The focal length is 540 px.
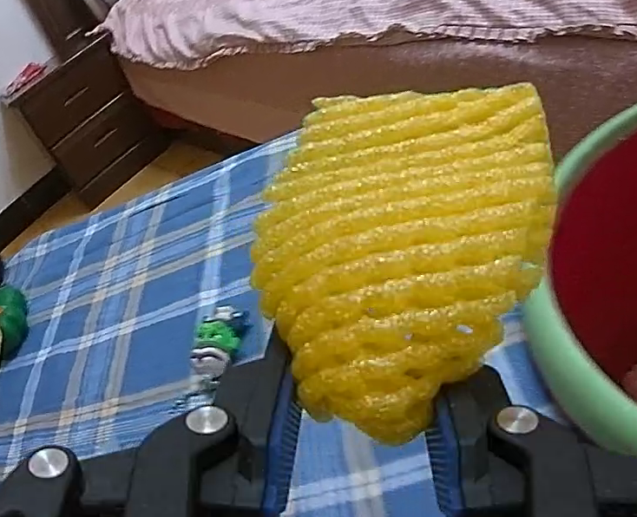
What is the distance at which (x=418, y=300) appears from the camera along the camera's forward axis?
89 millimetres

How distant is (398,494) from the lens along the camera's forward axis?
19.8cm

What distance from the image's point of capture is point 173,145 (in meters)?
1.929

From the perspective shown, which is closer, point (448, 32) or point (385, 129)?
point (385, 129)

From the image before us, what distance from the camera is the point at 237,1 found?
1.205 meters

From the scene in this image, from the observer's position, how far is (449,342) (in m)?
0.087

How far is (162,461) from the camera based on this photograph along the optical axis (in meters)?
0.073

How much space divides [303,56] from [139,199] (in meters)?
0.600

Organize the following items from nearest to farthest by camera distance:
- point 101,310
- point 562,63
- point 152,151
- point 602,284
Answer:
point 602,284
point 101,310
point 562,63
point 152,151

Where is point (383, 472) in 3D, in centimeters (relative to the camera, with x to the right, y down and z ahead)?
(2.5, 9.0, 20.8)

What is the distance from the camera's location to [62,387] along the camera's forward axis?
1.083 ft

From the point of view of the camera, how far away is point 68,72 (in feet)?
5.311

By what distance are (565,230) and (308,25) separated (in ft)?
2.746

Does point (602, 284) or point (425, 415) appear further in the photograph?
point (602, 284)

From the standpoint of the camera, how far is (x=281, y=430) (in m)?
0.084

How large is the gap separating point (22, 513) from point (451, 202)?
8.9cm

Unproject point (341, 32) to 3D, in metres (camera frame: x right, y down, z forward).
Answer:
(0.036, -0.387, 0.858)

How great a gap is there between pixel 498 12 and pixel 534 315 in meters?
0.598

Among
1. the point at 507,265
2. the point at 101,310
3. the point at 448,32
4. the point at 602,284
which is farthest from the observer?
the point at 448,32

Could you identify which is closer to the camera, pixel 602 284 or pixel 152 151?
pixel 602 284

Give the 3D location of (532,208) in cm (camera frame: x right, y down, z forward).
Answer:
(3.9, -0.9, 9.2)

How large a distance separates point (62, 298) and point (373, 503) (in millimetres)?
322

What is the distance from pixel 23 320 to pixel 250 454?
0.393 metres
